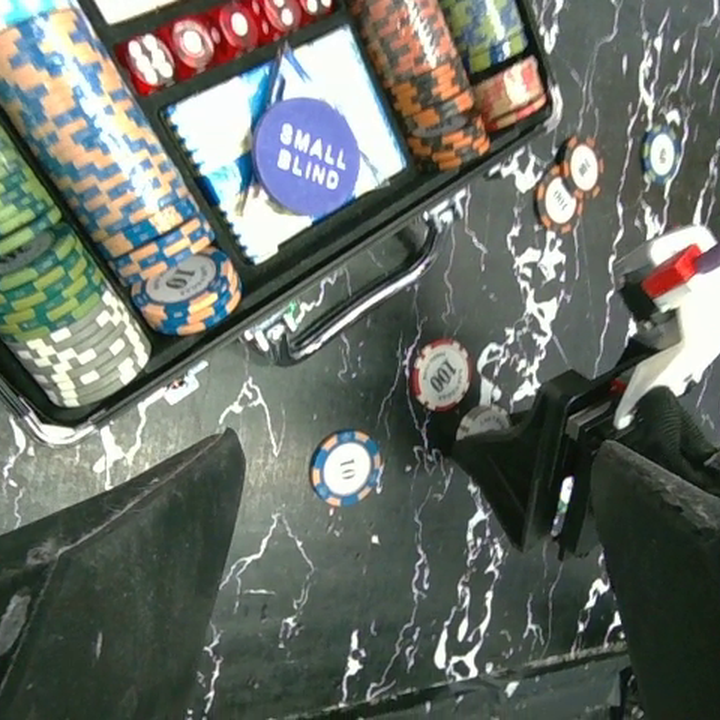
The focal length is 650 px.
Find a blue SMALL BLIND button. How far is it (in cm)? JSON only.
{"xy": [305, 155], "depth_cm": 26.4}
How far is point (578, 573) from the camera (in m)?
0.469
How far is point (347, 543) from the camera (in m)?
0.350
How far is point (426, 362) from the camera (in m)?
0.361
